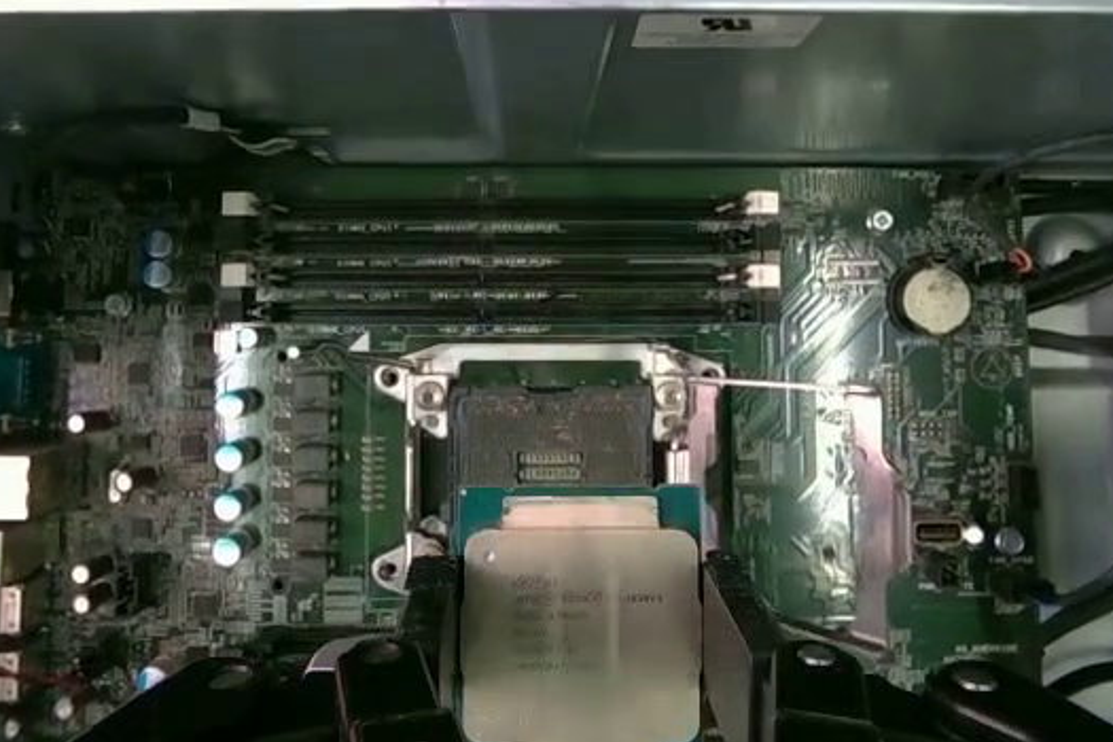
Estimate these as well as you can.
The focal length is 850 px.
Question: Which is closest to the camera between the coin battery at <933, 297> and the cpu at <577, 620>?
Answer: The cpu

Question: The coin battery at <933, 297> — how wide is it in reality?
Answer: 22 mm

